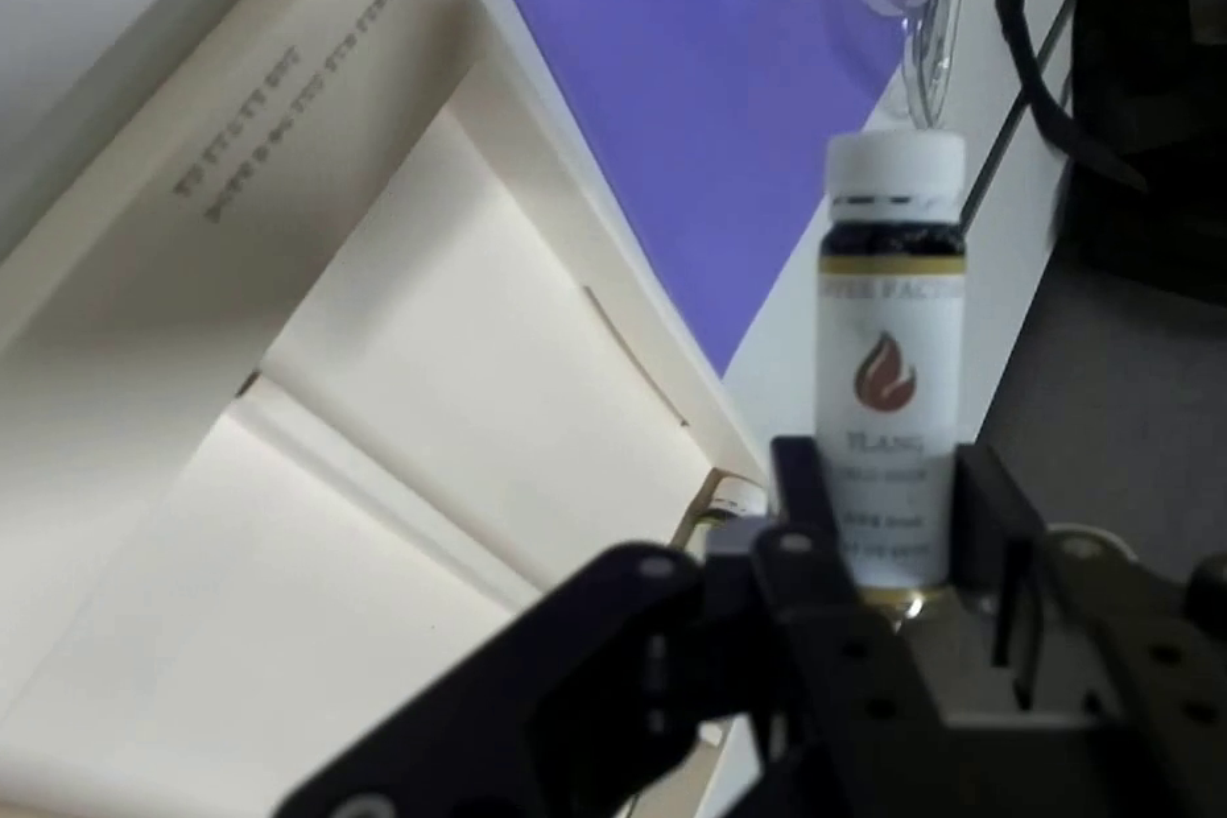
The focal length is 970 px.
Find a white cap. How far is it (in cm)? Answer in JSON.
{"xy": [896, 177], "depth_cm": 15.1}
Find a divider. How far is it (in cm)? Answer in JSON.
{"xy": [389, 495], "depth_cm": 24.0}
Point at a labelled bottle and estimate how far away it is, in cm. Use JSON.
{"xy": [892, 339], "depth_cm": 15.4}
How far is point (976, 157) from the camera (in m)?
0.60
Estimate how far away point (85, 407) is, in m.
0.15
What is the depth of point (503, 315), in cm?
26.3
